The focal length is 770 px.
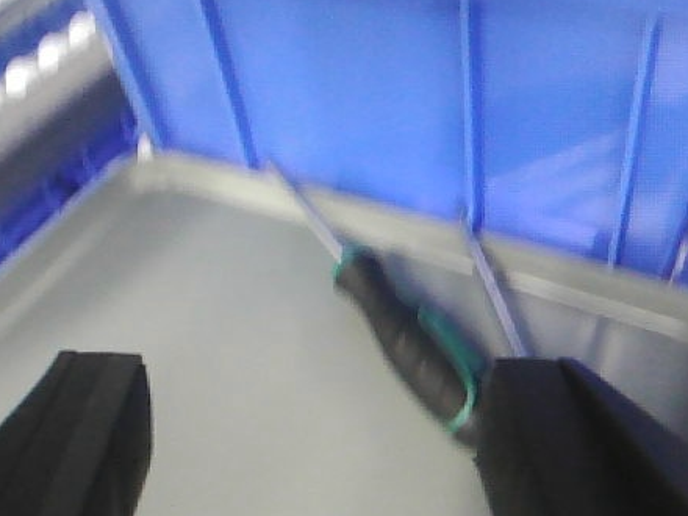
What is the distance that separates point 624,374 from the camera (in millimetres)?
330

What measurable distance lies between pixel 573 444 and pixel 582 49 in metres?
0.217

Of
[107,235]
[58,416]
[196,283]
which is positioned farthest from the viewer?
[107,235]

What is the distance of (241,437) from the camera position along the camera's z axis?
33.2cm

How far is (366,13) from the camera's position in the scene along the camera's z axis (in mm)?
315

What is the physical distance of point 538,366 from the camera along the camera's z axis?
0.109 m

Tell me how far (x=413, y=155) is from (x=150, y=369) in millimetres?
159

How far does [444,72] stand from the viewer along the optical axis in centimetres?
31.9

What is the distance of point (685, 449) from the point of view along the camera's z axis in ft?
0.295

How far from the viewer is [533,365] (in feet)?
0.364

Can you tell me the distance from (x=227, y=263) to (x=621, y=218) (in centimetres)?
19.2

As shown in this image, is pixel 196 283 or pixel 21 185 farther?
pixel 21 185

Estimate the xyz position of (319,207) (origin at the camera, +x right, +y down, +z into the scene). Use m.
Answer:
(-0.013, -0.027, 0.410)

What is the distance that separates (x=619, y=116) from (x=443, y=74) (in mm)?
72

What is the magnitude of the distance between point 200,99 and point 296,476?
0.209m

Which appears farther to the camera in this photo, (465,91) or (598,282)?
(598,282)

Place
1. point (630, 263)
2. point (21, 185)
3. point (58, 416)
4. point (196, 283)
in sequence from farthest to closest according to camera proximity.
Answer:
point (21, 185), point (196, 283), point (630, 263), point (58, 416)

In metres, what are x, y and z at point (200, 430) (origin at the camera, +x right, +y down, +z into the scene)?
(-0.061, 0.074, 0.336)

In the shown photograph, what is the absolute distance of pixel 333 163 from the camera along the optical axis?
1.318 ft

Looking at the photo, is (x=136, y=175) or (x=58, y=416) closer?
(x=58, y=416)

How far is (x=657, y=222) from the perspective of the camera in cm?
32.6

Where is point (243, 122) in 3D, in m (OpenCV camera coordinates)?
(-0.054, -0.073, 0.411)

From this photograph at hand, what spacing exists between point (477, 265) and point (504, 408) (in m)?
0.265
